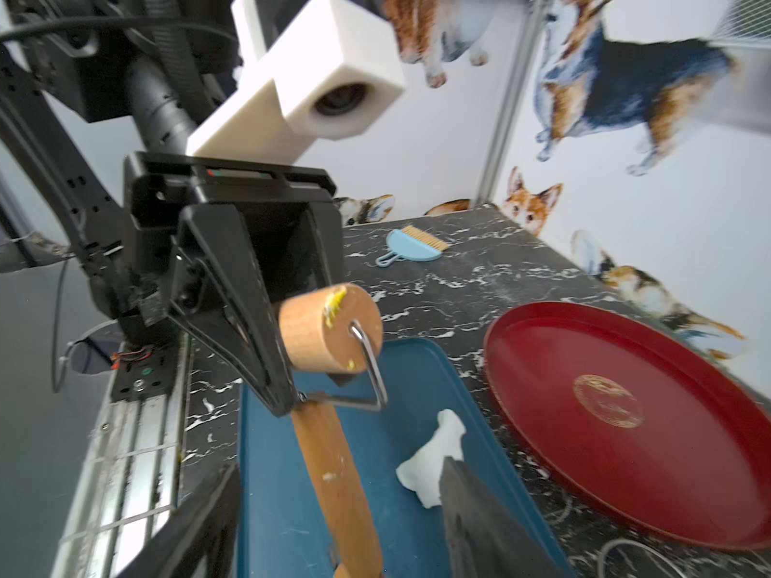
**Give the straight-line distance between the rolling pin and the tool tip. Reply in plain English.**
Around 5.1 centimetres, I'd say.

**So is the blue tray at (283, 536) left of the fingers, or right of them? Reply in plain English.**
Left, judging by the image.

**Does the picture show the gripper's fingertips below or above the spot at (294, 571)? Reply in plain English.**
The gripper's fingertips appear above the spot at (294, 571) in the picture.

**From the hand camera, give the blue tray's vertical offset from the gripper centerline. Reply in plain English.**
Looks like 22.2 centimetres down.

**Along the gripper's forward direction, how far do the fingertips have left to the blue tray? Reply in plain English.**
About 10.4 centimetres along the axis.

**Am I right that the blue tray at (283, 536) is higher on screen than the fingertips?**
No.

